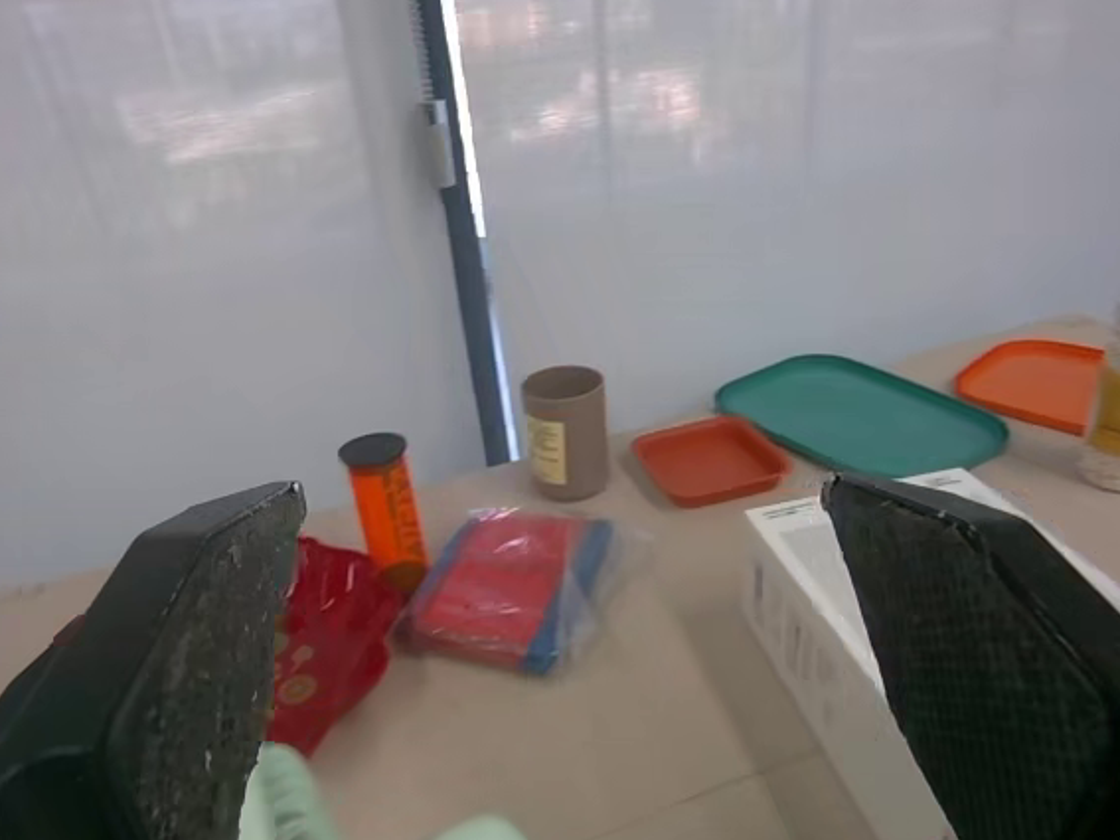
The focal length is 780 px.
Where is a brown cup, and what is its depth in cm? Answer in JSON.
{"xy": [565, 429], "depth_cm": 72.9}
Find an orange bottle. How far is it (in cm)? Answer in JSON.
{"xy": [382, 501], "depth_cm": 62.0}
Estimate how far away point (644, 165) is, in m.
0.93
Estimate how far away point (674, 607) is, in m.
0.59
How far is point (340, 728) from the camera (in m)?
0.52
